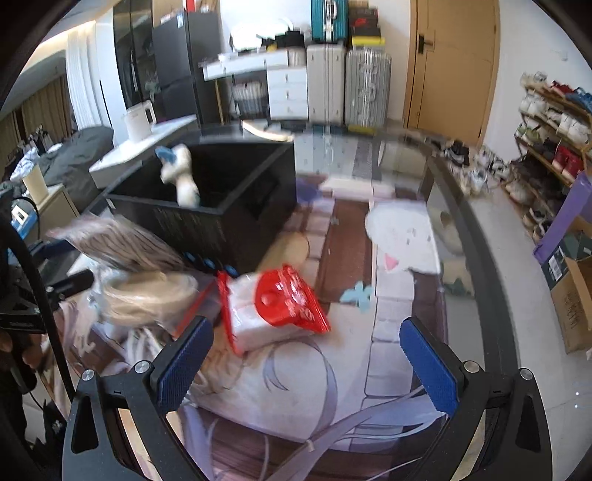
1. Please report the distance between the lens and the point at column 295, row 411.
approx. 115 mm
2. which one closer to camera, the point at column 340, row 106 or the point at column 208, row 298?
the point at column 208, row 298
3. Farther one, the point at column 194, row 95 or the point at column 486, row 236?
the point at column 194, row 95
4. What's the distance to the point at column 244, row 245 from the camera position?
approx. 162 mm
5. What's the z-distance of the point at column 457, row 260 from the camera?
approx. 194 mm
